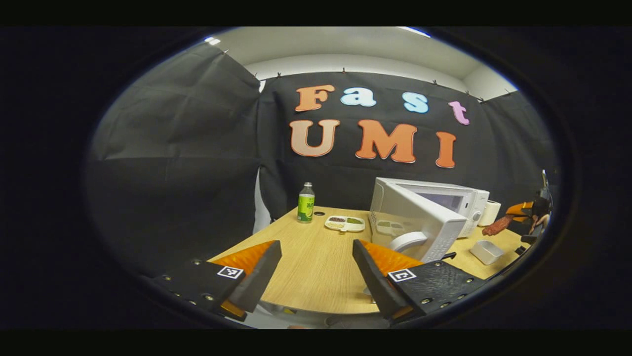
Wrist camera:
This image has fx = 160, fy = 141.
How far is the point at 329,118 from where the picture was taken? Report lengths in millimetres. 932 mm
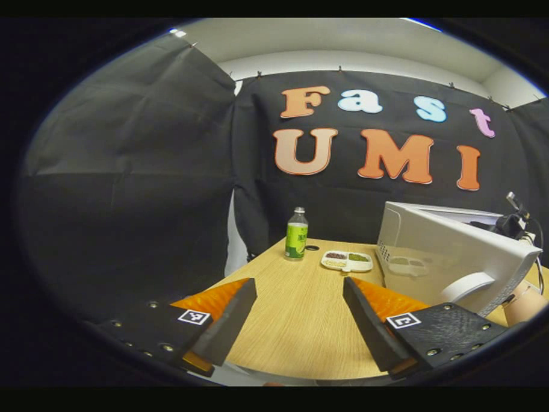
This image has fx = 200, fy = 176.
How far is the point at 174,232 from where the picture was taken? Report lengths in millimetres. 736 mm
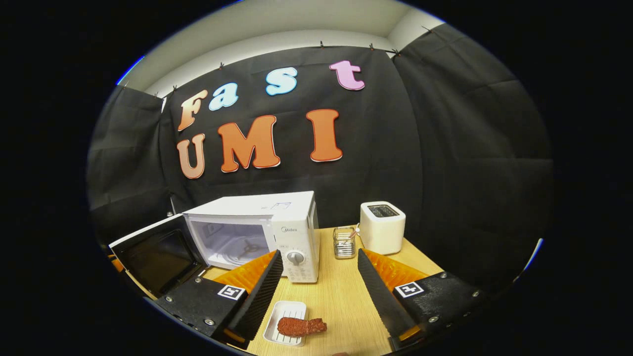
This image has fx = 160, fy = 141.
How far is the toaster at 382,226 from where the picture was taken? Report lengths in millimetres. 413 mm
